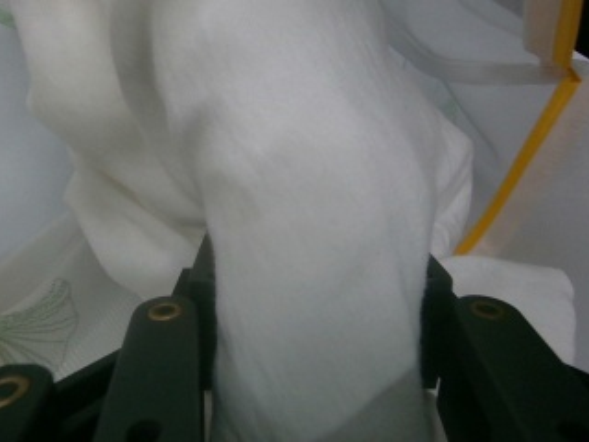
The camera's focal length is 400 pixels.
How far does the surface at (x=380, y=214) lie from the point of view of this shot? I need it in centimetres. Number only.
7.6
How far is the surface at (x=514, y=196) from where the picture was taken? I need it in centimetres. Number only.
21.6
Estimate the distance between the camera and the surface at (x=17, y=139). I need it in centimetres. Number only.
17.0
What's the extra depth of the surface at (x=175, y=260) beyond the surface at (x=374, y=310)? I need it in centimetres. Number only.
3.5
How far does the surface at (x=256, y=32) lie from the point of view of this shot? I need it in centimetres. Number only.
7.8
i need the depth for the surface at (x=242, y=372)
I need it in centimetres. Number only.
7.3
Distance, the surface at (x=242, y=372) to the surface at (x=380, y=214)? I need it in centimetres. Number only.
3.9
